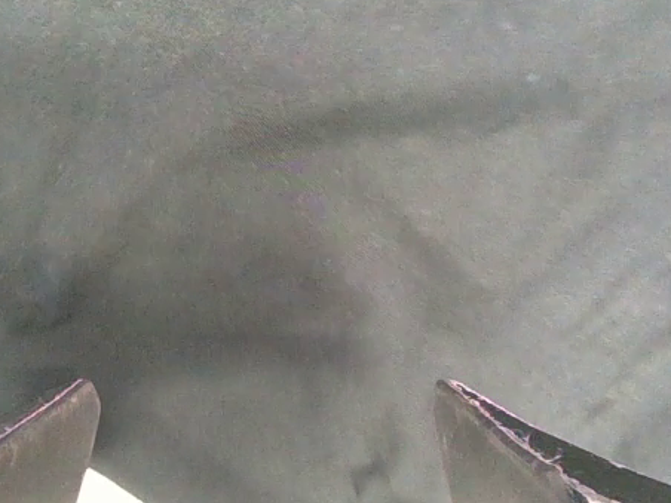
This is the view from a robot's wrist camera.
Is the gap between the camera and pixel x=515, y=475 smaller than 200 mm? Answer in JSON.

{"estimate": true}

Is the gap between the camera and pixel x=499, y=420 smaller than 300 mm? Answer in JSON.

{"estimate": true}

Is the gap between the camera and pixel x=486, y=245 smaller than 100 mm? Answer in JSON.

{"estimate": false}

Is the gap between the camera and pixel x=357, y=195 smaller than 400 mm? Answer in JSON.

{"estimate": true}

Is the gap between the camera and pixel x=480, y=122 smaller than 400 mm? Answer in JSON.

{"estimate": true}

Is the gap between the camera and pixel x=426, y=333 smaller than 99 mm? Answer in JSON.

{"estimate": false}

